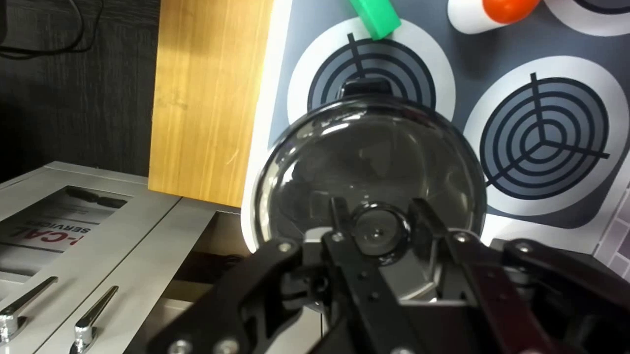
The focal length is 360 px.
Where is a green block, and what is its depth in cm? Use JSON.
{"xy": [384, 16], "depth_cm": 21.5}
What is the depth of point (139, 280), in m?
0.694
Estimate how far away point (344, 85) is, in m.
0.232
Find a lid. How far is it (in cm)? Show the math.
Position in the image: (372, 150)
Opposite edges: (267, 161), (484, 184)
Span in the image = √((484 - 267)² + (184 - 161)²) = 218 px
Real span ≈ 11.8 cm
Depth = focal length · real span / span in the image = 360 · 11.8 / 218 = 19.5 cm
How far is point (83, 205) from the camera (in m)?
1.075
